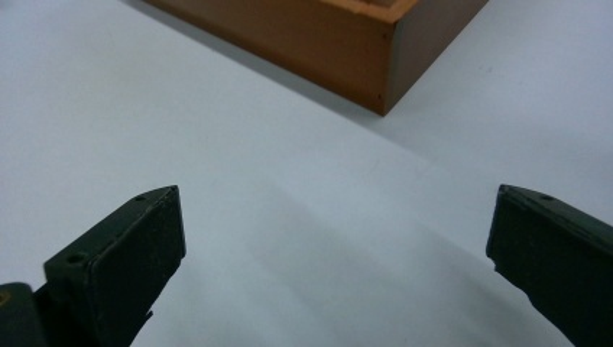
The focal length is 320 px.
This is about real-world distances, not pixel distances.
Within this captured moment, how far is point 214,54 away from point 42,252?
0.14m

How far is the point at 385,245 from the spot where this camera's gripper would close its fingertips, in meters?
0.03

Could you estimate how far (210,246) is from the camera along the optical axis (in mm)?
132

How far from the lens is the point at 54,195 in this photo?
0.16m

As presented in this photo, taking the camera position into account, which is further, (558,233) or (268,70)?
(268,70)

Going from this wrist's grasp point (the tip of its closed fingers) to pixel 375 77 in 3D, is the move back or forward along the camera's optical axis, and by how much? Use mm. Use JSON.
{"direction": "forward", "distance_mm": 25}

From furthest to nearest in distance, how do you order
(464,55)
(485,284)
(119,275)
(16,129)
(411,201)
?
(16,129)
(464,55)
(411,201)
(485,284)
(119,275)

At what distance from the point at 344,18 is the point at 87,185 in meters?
0.15

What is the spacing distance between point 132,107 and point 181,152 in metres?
0.06

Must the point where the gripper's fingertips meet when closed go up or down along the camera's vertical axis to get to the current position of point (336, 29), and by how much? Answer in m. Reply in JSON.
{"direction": "up", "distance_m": 0.067}

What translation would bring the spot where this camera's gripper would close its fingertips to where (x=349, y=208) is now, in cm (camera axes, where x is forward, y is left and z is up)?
(1.9, -0.9, -0.8)

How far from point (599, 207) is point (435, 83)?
86 mm

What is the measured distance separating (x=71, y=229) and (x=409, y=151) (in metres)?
0.16

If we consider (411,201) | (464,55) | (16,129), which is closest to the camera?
(411,201)

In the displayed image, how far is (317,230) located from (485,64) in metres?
0.12

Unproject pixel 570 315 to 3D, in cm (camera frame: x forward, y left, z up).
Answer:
(6.7, -5.7, -3.1)

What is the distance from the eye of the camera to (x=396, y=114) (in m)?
0.15

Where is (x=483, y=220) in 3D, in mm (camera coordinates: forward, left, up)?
(121, -69, -18)

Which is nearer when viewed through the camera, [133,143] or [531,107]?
[531,107]

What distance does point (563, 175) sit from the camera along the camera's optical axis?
4.94 inches

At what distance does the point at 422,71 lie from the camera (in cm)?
16.3

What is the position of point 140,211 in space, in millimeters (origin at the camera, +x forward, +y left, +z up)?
(73, 38, -9)

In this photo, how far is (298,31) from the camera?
15.0 centimetres

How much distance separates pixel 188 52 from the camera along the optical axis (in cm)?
20.9

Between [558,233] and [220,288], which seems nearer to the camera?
[558,233]

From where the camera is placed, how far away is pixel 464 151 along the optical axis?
138mm

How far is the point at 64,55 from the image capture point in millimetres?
231
